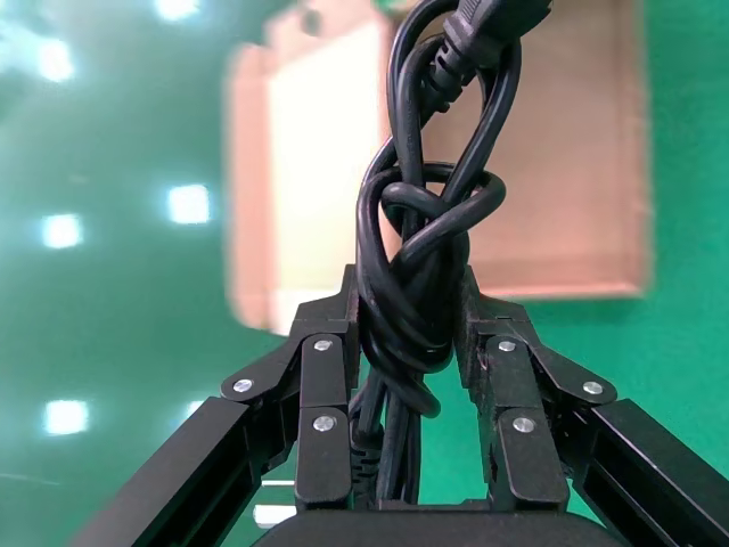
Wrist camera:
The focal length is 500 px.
d(pixel <650, 332>, pixel <699, 389>) (cm): 5.1
estimated 3D distance, pixel <721, 462> to pixel <324, 27> (cm): 48.2
depth at pixel <324, 27> (cm): 46.2
pixel <325, 123> camera range (cm): 46.7
Euclidean pixel <325, 123>–pixel <384, 39> (cm): 9.1
measured depth of pixel <650, 332> (cm): 35.8
distance from camera to pixel <699, 389> (cm): 34.6
